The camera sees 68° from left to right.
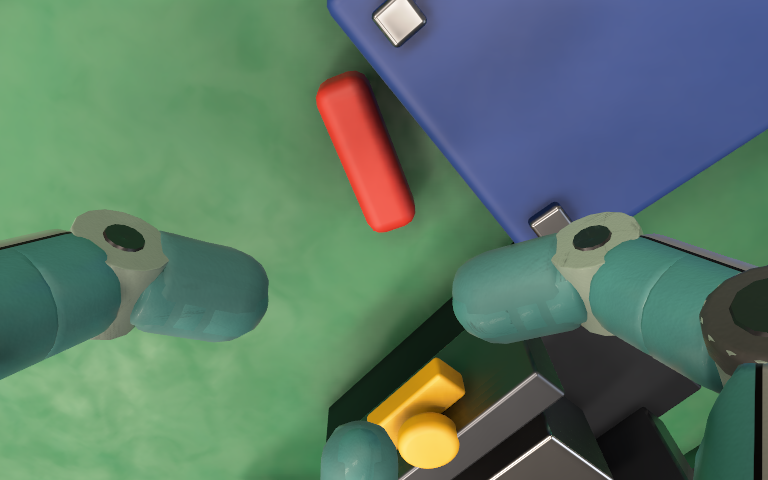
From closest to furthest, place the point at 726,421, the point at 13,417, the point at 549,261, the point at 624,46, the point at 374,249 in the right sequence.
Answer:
the point at 726,421 < the point at 549,261 < the point at 624,46 < the point at 374,249 < the point at 13,417

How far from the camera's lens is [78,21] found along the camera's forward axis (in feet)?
0.859

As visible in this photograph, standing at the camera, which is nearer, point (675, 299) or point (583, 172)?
point (675, 299)

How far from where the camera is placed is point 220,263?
104 mm

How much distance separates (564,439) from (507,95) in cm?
17.0

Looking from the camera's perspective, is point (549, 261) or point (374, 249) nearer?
point (549, 261)

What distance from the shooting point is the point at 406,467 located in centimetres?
26.5

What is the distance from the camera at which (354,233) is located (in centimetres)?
31.6

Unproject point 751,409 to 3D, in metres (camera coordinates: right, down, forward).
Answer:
(0.039, 0.018, 0.061)

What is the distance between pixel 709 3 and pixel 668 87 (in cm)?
2.9

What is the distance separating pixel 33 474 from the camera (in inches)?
15.64

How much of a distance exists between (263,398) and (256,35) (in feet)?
0.736

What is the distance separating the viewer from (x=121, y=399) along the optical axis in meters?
0.368

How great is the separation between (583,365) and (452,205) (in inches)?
4.46

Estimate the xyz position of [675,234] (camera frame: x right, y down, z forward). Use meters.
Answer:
(0.164, -0.003, 0.322)

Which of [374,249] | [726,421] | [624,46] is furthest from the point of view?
[374,249]

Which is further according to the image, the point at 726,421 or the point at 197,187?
the point at 197,187

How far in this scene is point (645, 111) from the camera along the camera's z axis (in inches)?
8.13

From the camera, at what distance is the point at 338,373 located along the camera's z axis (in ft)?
1.188

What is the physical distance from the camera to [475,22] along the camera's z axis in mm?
191

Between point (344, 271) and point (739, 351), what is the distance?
268 millimetres

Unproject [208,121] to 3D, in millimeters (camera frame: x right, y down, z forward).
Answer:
(-88, -59, 285)

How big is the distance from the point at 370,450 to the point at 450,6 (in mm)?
140
